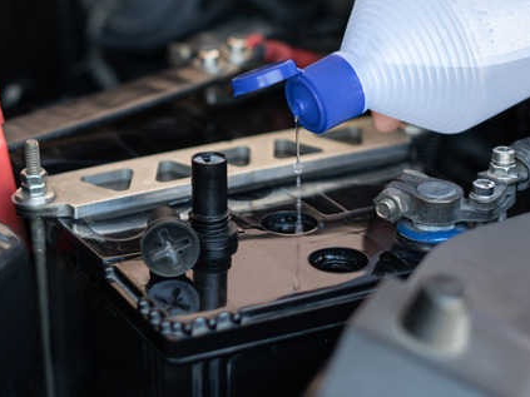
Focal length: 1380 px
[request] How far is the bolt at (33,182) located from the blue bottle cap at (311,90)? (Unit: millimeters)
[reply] about 143 mm
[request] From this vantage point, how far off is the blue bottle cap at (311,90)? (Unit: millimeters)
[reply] about 631 mm
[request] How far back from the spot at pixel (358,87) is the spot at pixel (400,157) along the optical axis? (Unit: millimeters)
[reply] about 97 mm
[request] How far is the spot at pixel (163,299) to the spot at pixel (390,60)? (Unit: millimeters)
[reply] about 160 mm
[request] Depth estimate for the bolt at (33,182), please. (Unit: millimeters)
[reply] about 665 mm
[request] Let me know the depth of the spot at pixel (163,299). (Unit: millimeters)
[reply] about 605 mm
